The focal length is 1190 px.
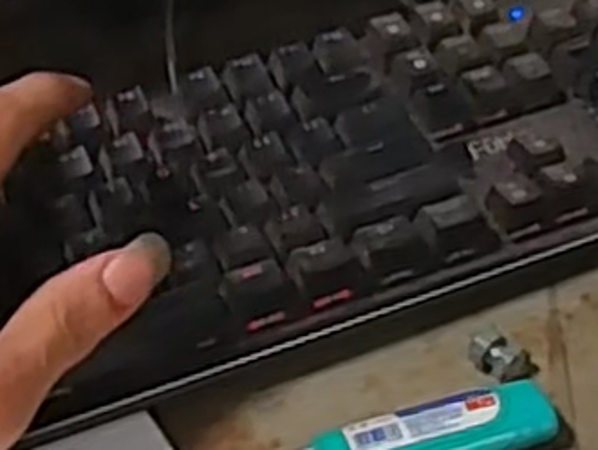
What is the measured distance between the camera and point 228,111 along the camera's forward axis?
0.44m

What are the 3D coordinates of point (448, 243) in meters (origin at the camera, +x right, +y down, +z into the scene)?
(0.051, 0.006, 0.403)

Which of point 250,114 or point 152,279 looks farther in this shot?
point 250,114

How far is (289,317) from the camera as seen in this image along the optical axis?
39.1 centimetres

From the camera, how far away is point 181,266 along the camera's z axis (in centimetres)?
39.2

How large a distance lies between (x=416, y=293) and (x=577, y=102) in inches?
4.35

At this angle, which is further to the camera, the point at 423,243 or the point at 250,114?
the point at 250,114

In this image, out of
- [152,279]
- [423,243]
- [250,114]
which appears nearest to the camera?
[152,279]

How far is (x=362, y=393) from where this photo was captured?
0.38m

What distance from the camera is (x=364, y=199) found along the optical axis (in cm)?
41.1

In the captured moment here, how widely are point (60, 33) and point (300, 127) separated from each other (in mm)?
193

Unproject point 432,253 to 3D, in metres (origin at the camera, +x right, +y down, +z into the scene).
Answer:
(0.045, 0.010, 0.401)

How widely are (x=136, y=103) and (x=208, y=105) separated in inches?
1.07

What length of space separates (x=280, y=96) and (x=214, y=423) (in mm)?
132

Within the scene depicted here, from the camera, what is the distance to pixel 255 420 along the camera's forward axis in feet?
1.25

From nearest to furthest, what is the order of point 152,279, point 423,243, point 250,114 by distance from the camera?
point 152,279
point 423,243
point 250,114

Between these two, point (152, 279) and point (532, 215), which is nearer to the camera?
point (152, 279)

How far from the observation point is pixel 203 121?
0.44 m

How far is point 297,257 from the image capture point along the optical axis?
0.39m

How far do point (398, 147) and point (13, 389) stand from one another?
0.564 ft

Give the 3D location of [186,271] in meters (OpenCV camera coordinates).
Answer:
(-0.037, 0.015, 0.391)

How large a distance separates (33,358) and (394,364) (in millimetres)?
125

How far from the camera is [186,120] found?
1.444 ft
